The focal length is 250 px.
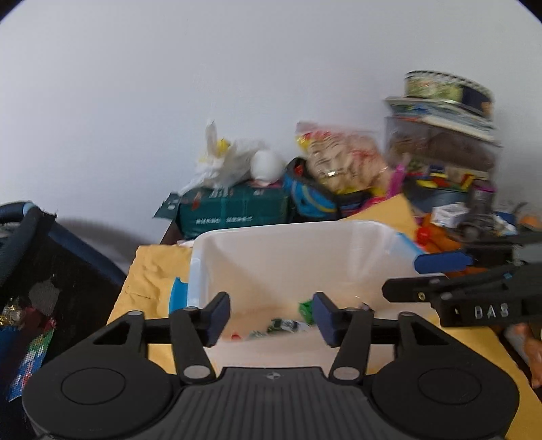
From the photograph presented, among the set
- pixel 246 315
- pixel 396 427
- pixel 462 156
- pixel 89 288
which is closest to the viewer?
pixel 396 427

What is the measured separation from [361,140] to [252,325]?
54.9cm

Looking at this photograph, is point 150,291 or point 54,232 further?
point 54,232

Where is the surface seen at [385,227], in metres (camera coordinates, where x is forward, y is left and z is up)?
(0.328, -0.160, 0.018)

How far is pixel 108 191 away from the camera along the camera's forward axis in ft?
2.25

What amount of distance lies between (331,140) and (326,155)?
6.0 cm

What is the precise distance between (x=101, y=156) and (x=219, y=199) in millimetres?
440

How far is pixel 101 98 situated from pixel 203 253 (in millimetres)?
650

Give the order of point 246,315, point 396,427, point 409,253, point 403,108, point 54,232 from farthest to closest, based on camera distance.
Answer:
point 403,108 → point 54,232 → point 246,315 → point 409,253 → point 396,427

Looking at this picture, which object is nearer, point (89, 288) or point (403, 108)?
point (403, 108)

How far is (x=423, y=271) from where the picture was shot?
0.655 ft

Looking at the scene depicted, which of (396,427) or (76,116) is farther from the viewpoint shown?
(76,116)

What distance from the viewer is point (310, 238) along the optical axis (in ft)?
1.09

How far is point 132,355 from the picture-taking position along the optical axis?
6.1 cm

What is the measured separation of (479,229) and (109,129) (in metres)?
0.96

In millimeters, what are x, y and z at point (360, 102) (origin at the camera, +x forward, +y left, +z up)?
(633, -266, 409)

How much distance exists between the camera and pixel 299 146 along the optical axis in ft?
2.24

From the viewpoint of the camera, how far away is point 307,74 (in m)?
0.58

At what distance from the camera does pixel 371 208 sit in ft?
1.72

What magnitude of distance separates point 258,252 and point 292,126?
0.48 meters

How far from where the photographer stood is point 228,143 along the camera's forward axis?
22.07 inches

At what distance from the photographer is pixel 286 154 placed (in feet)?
2.30

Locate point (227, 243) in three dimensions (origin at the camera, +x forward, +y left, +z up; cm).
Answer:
(31.3, 5.3, -0.3)
